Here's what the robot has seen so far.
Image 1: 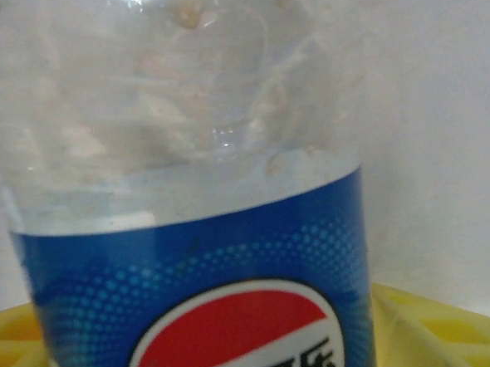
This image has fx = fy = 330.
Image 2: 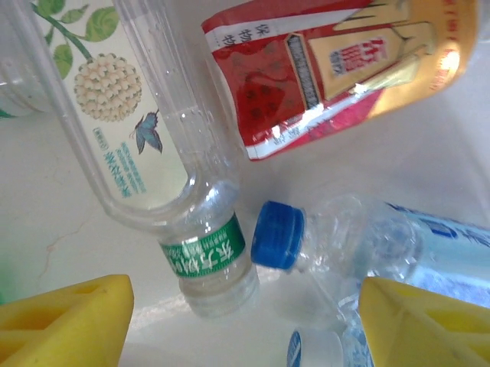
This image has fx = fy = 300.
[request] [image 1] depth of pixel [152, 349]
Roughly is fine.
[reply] 5 centimeters
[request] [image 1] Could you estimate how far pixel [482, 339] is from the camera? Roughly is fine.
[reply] 7 centimeters
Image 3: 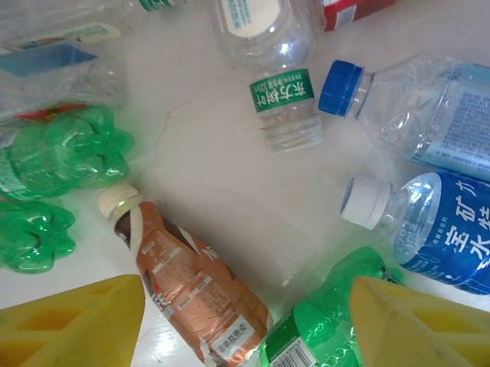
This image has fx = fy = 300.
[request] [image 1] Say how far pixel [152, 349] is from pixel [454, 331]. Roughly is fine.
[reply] 6 centimeters
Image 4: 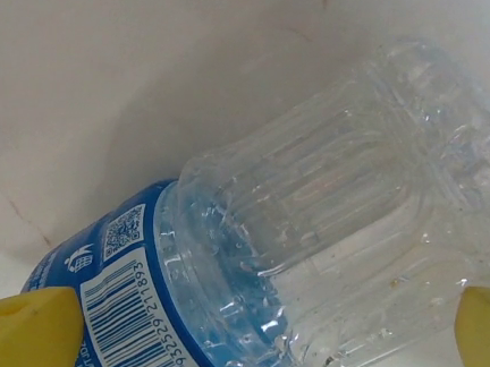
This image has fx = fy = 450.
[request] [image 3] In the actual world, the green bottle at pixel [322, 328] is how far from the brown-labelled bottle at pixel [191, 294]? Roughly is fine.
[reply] 9 centimeters
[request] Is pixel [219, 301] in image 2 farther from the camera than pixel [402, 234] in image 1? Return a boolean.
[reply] True
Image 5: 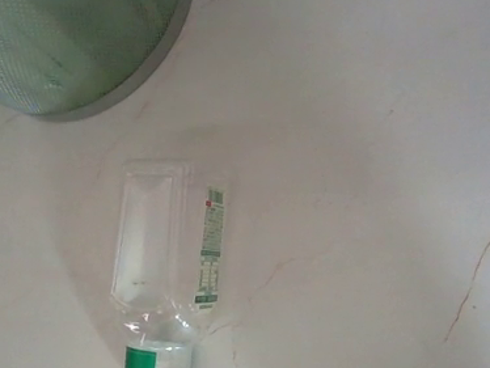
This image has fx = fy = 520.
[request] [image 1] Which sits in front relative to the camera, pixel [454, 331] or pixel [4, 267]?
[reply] Pixel [454, 331]
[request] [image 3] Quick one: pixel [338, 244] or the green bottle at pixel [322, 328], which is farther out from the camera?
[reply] Pixel [338, 244]
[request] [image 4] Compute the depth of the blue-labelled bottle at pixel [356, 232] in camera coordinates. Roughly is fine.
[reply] 14 centimeters
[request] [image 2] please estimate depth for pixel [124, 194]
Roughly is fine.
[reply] 11 centimeters
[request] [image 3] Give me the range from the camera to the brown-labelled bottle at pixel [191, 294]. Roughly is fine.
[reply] 20 centimeters
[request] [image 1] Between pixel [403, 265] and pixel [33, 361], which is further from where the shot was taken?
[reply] Pixel [403, 265]
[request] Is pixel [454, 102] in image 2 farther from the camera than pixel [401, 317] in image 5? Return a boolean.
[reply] False
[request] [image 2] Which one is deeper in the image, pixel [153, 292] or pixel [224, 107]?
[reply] Pixel [153, 292]
